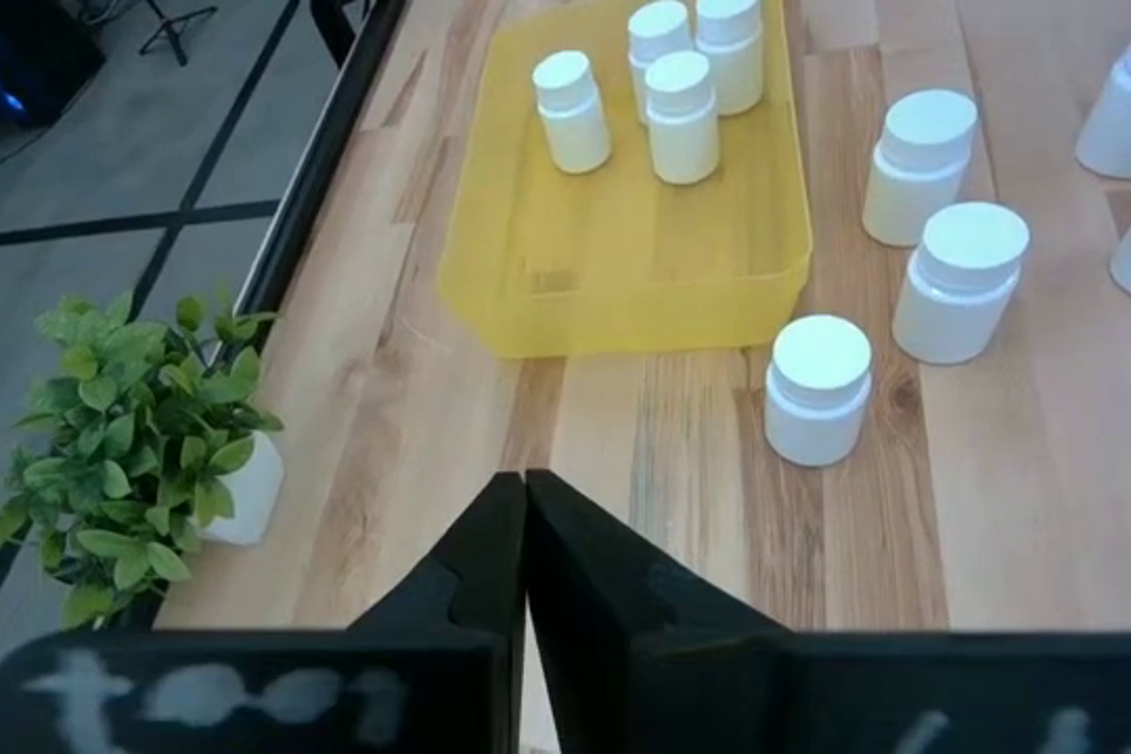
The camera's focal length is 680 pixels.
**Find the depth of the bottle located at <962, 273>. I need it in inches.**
10.7 in

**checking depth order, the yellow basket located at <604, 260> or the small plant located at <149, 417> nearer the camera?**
The small plant

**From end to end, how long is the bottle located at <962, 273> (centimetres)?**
7.6 cm

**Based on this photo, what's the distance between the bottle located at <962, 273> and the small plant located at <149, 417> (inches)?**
14.2 in

